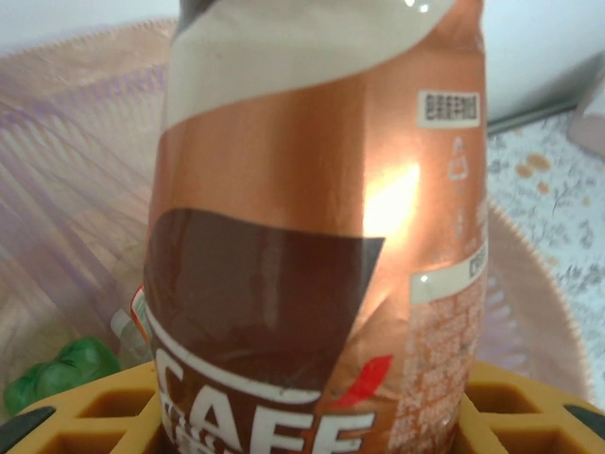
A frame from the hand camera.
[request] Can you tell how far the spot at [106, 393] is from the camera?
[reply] 7.1 cm
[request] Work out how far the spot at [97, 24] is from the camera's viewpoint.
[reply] 28.2 cm
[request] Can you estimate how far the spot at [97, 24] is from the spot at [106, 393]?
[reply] 30.6 cm
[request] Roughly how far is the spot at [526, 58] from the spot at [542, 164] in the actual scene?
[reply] 16.9 cm
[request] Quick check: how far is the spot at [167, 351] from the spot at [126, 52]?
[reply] 16.9 cm
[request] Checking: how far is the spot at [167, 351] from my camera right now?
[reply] 5.7 cm
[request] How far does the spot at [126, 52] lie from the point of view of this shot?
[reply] 17.6 cm
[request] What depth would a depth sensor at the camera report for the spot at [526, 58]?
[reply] 57.8 cm
